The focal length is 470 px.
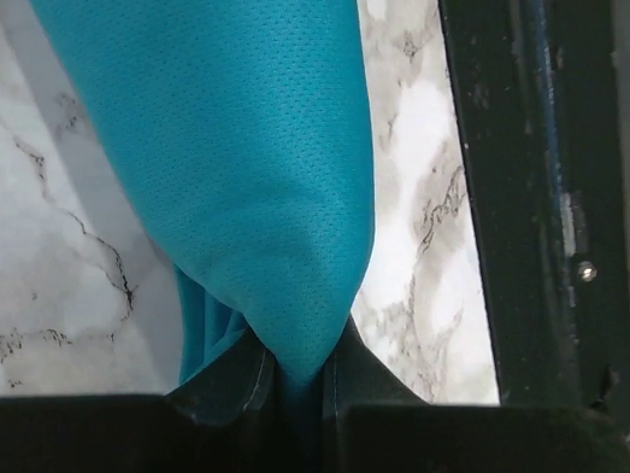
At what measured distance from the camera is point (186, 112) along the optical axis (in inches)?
3.95

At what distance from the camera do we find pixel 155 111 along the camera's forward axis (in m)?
0.102

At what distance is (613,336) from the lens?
285 mm

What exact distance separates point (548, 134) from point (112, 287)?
214 mm

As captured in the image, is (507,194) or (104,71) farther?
(507,194)

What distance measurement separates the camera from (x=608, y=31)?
25.3cm

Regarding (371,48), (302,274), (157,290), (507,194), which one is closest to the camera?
(302,274)

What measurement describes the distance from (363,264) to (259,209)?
0.026 m

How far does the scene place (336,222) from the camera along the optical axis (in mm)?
100

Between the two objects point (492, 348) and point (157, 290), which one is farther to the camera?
point (492, 348)

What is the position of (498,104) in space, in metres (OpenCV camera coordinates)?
(0.085, -0.061, 0.218)

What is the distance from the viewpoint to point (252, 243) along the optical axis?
3.91 inches

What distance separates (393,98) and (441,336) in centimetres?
10.6

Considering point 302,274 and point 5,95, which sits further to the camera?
point 5,95

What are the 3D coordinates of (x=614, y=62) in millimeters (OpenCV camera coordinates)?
(167, -97, 259)

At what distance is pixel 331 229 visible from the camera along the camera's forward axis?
99 millimetres

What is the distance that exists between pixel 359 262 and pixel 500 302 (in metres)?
0.153

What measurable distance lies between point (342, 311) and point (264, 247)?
22 mm

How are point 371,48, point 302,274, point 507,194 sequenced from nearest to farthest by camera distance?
point 302,274 < point 371,48 < point 507,194

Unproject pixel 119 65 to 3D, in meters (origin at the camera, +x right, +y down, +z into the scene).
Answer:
(-0.041, -0.036, 0.101)

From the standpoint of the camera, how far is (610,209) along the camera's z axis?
269 mm

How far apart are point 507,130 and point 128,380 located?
19.3 cm

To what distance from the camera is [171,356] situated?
0.150 metres
